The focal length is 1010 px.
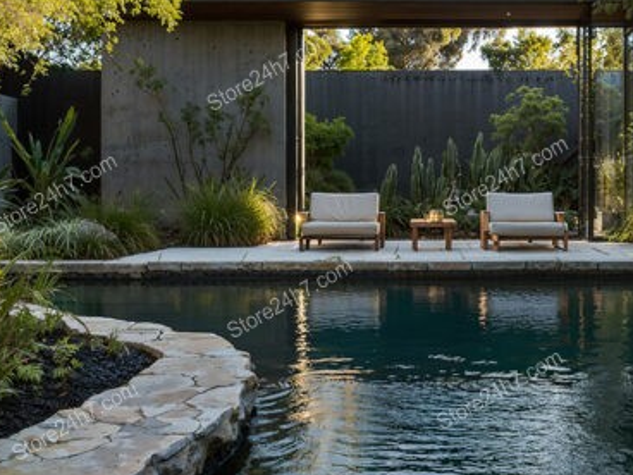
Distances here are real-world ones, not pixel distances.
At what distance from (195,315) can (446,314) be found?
1.80 meters

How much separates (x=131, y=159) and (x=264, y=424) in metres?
9.84

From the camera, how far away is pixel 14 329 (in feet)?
13.8

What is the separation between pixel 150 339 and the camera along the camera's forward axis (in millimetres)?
5230

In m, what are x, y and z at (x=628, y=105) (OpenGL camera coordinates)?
(4.13, 1.74, -13.10)

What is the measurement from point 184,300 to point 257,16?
19.8ft

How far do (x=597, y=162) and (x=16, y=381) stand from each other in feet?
33.5

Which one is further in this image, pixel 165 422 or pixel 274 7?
pixel 274 7

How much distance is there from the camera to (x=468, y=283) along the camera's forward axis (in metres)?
9.13

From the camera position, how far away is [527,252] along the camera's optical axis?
10.9 m

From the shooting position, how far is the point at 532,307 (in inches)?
295

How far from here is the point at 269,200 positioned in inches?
517

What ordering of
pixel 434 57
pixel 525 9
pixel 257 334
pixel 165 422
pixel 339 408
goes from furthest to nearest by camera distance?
1. pixel 434 57
2. pixel 525 9
3. pixel 257 334
4. pixel 339 408
5. pixel 165 422

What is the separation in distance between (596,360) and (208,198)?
7299 millimetres

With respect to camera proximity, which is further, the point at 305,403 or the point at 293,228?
the point at 293,228

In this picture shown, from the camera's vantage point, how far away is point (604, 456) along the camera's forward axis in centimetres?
366

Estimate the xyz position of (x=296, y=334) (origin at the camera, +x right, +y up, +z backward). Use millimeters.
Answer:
(-123, -616, -6391)

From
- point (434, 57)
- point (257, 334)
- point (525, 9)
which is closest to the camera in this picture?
point (257, 334)

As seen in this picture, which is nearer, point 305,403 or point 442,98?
point 305,403

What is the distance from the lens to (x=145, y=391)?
4059mm

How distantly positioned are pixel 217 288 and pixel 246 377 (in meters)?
4.77

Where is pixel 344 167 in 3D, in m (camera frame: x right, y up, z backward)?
(0.47, 1.15, -16.64)

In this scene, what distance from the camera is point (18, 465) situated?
3047mm
